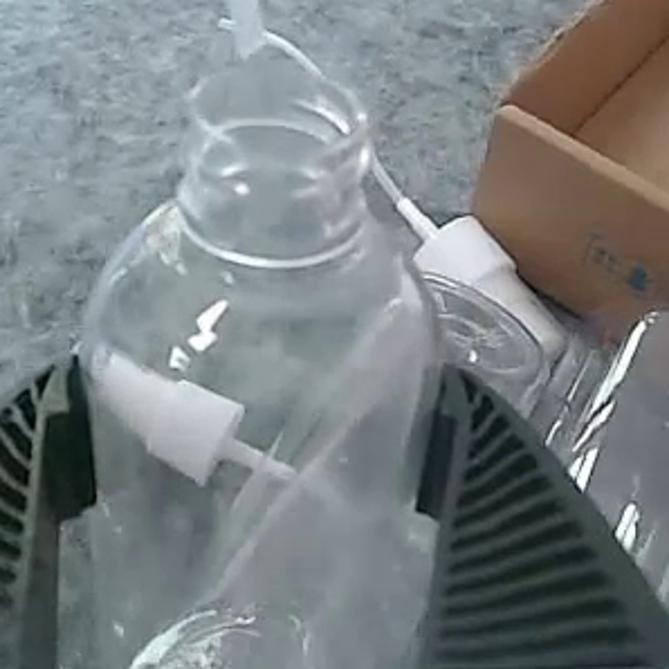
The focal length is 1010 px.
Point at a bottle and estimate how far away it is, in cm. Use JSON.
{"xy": [212, 587], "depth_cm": 13.8}
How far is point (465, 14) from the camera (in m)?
0.359
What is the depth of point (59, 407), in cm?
12.2
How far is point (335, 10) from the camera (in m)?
0.361
